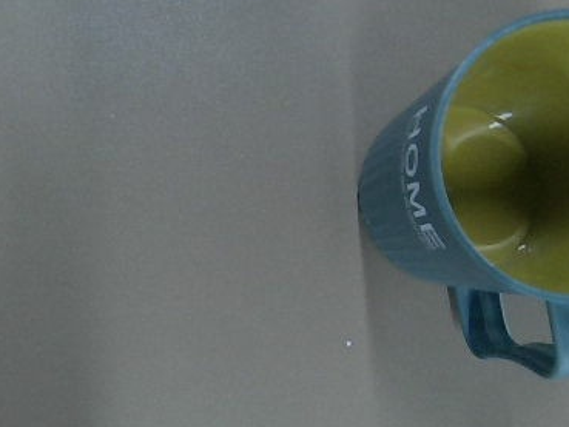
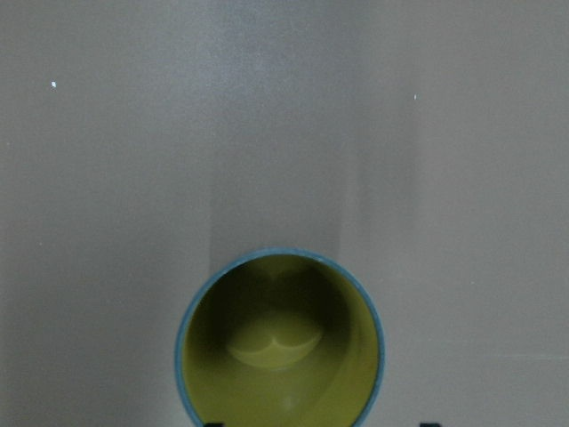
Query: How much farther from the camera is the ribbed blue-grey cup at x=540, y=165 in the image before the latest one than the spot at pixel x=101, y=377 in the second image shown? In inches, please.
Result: 2.3 inches
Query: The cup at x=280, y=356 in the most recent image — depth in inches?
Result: 10.0 inches
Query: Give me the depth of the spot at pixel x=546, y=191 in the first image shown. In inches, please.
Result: 11.9 inches
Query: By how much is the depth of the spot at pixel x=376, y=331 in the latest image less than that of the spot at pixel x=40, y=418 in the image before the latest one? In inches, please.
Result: 4.5 inches
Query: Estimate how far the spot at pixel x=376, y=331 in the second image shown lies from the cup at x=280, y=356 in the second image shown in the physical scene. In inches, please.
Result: 4.2 inches
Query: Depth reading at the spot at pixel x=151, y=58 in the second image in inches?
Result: 9.9 inches
